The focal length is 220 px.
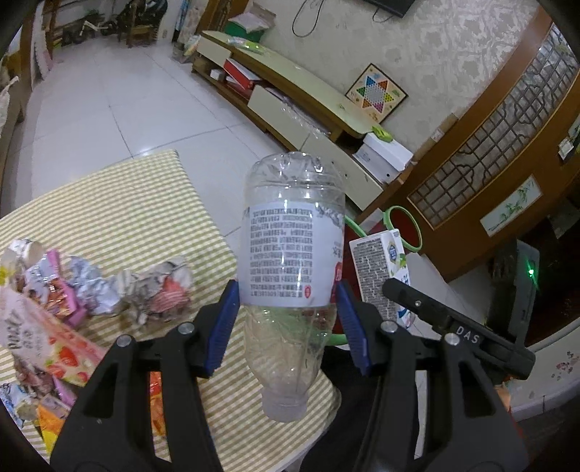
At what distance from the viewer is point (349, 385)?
247mm

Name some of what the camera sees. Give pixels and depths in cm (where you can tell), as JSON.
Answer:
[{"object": "striped counter", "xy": [145, 203], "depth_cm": 28.3}, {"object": "clear plastic bottle", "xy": [291, 261]}]

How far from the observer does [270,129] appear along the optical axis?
47.79 inches

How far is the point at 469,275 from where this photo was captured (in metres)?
1.52

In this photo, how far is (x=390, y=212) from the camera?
1002 millimetres

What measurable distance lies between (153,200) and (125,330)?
19.1 cm

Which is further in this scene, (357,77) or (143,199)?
(357,77)

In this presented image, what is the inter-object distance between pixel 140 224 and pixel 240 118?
4.021 feet

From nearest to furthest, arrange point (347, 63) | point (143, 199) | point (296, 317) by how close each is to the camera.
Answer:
point (296, 317) → point (143, 199) → point (347, 63)

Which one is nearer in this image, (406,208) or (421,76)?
(421,76)

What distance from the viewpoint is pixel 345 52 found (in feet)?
3.41

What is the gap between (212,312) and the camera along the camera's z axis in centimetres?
8.5

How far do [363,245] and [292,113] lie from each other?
3.572 ft

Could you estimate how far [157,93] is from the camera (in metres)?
1.12

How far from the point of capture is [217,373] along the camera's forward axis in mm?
211

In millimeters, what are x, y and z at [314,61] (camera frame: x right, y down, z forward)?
(175, -1117, 1189)

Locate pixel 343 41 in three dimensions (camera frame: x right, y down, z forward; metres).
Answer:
(0.343, -1.157, 0.998)

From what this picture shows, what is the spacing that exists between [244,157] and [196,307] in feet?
3.17
